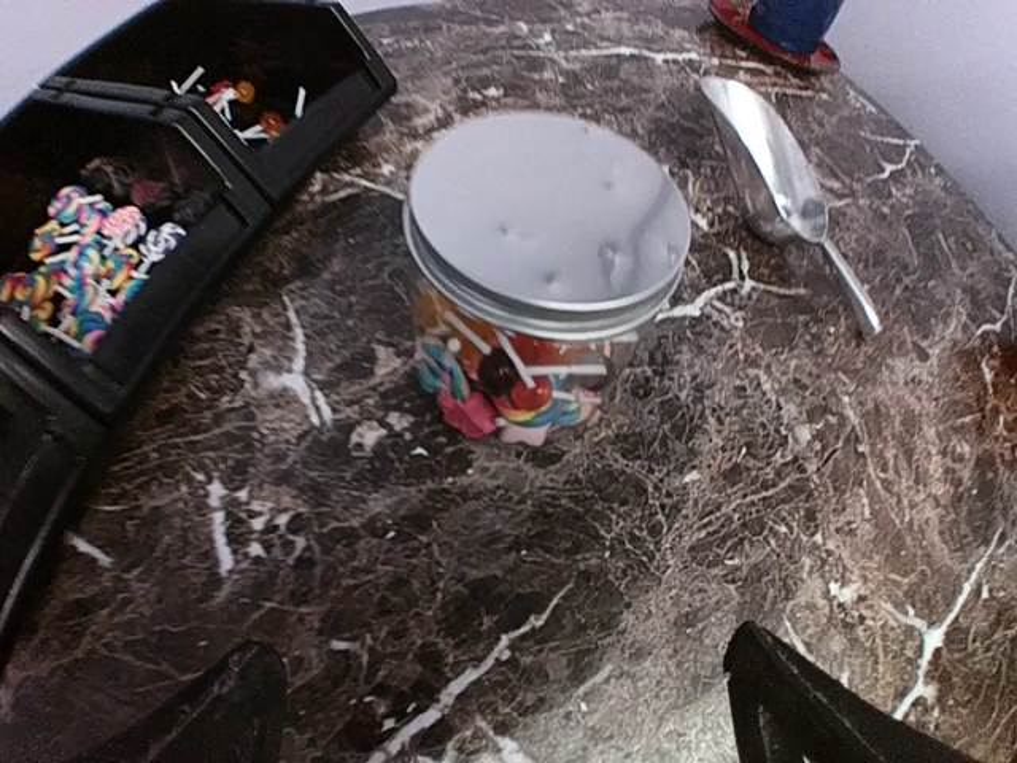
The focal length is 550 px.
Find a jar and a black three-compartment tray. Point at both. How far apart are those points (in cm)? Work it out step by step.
Jar: at (549, 231), depth: about 14.2 cm
Black three-compartment tray: at (112, 107), depth: about 19.0 cm
Offset in the image plane: about 21.5 cm
Depth offset = 19.0 - 14.2 = 4.8 cm
Straight-line distance = sqrt(offset in the image plane^2 + depth offset^2) = sqrt(21.5^2 + 4.8^2) = 22.0 cm
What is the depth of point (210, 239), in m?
0.21
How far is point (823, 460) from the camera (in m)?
0.23
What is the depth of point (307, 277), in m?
0.25
